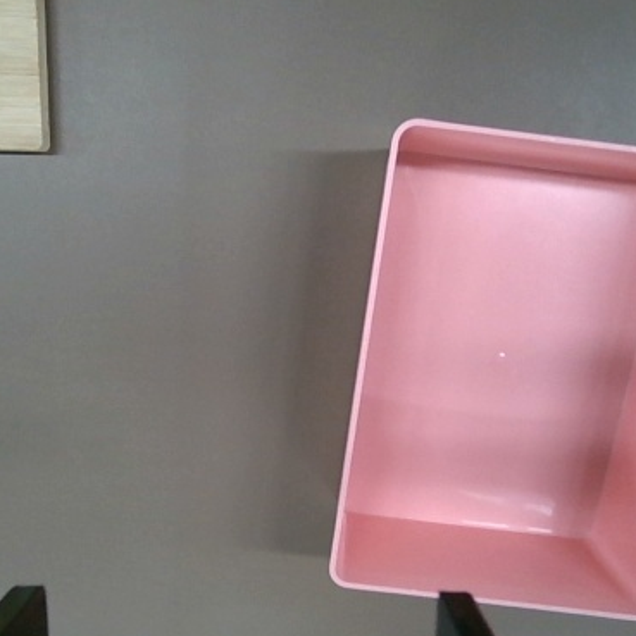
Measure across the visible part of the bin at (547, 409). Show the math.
True span: about 32.6 cm
Opposite edges: (522, 606), (587, 142)
Span in pixels = sqrt((587 - 522)^2 + (606 - 142)^2) = 469 px
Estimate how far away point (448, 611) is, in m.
0.14
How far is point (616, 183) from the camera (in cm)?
50.7
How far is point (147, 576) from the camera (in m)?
0.59
